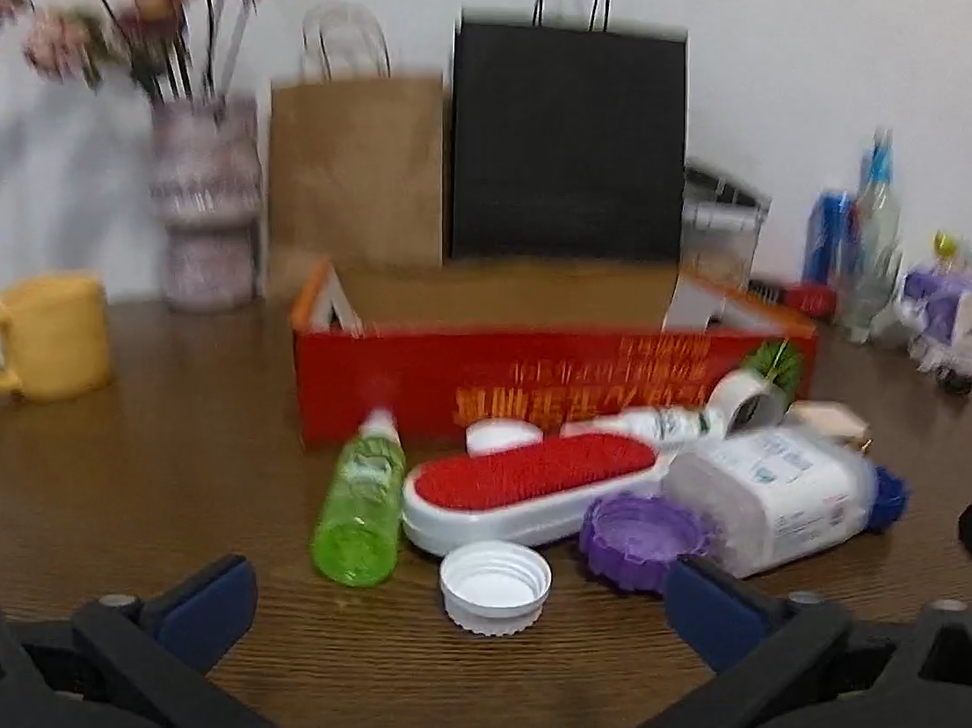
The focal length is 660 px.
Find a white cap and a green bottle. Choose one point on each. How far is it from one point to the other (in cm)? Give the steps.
White cap: at (495, 588), depth ≈ 23.0 cm
Green bottle: at (361, 508), depth ≈ 25.5 cm
Difference across the image ≈ 5.8 cm
Depth difference = 25.5 - 23.0 = 2.5 cm
Total distance = √(difference across the image² + depth difference²) = √(5.8² + 2.5²) = 6.3 cm
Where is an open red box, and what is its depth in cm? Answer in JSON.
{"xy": [554, 376], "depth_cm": 36.0}
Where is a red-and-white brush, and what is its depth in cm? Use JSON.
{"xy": [528, 490], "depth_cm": 27.1}
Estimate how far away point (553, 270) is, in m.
0.569
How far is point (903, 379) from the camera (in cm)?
54.0
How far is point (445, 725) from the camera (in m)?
0.188
